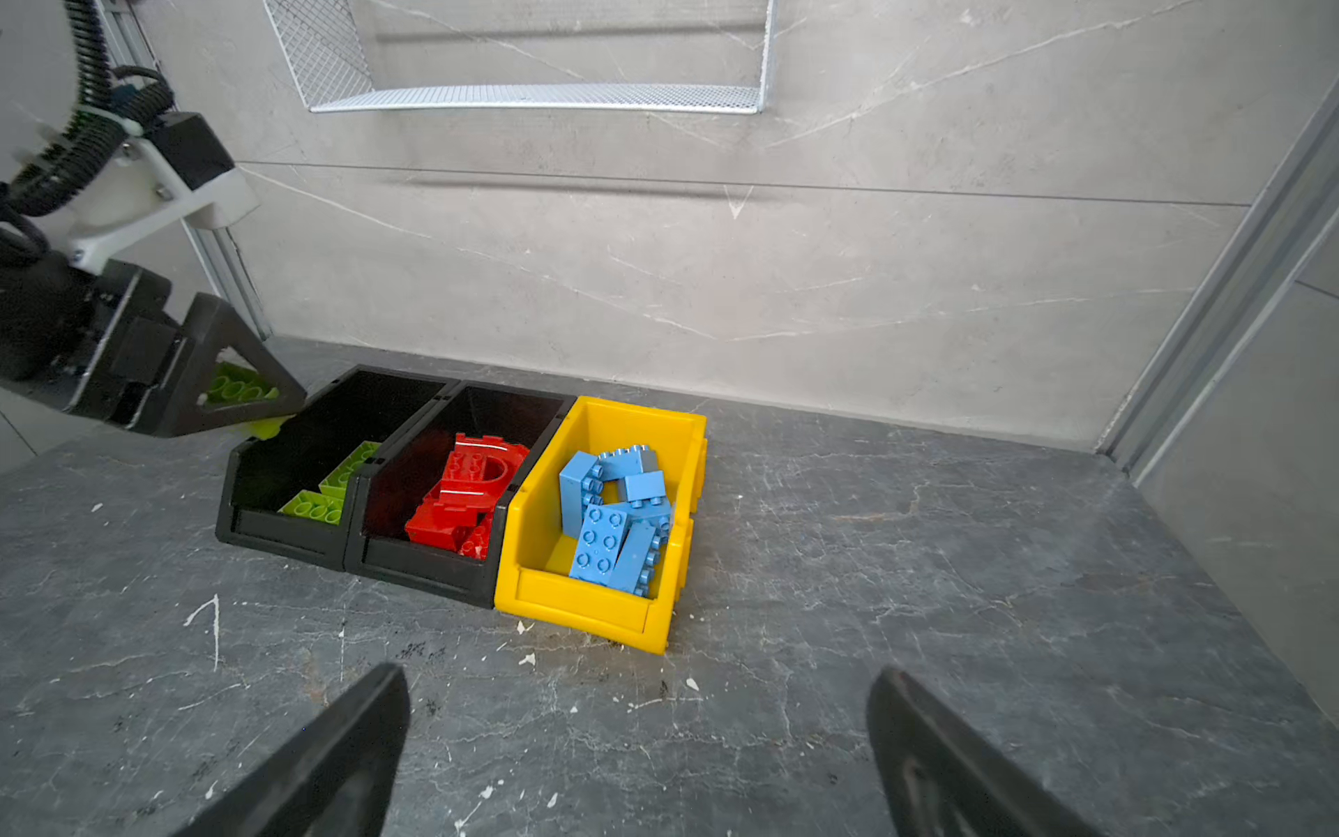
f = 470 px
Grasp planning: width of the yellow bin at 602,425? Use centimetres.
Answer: 12.4 cm
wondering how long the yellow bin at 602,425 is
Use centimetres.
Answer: 18.0 cm
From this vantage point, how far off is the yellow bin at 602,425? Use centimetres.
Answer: 42.7 cm
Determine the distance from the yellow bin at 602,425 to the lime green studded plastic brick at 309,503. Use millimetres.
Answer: 258 mm
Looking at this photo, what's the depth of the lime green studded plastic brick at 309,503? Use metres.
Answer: 0.403 m
